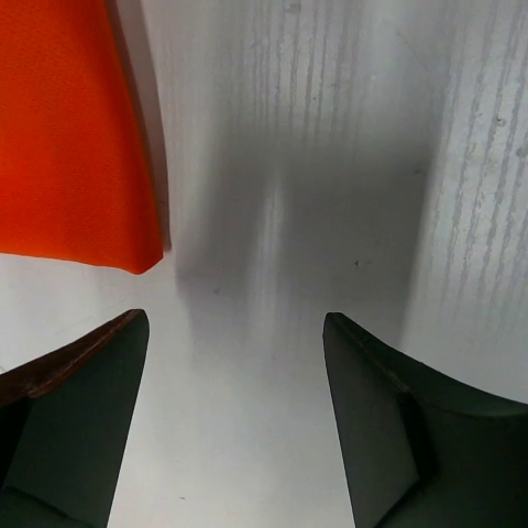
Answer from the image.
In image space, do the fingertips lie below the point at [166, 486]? no
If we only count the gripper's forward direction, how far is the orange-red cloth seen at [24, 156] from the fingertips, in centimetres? 4.4 centimetres
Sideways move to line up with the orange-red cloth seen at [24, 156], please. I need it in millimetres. left by 75 millimetres
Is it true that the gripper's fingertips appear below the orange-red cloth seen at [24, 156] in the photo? yes
